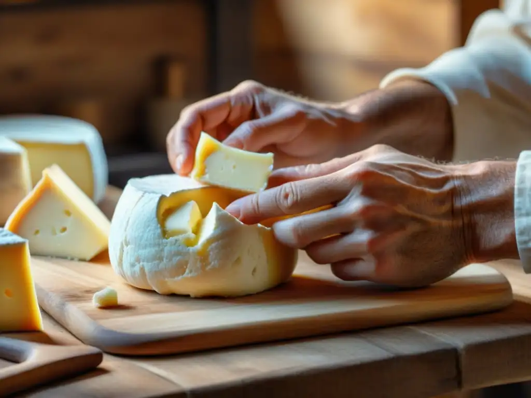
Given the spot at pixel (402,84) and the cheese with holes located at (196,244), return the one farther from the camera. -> The spot at pixel (402,84)
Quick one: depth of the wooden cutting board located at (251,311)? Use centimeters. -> 91.6 cm
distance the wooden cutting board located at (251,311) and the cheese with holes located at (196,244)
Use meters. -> 0.070 m
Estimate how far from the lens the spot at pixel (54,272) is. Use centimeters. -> 102.6 cm
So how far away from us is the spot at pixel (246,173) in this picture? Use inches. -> 39.7 in
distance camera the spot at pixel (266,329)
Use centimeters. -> 89.0 cm
